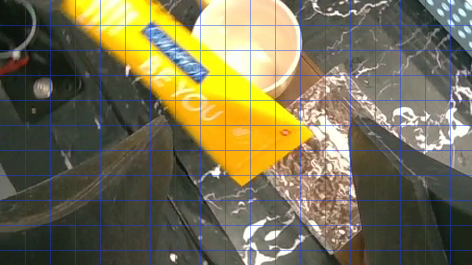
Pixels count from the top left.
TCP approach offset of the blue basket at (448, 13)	23 cm
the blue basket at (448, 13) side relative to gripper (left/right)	Right
